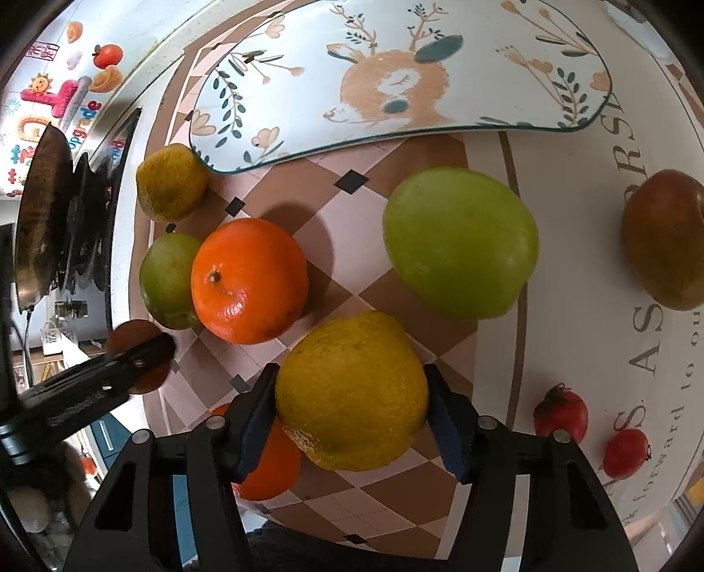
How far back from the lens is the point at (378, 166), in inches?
5.2
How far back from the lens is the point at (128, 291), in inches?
9.2
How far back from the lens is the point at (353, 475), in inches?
5.7
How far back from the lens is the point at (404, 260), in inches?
3.5
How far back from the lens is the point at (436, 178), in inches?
3.2
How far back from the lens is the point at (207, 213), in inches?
7.0
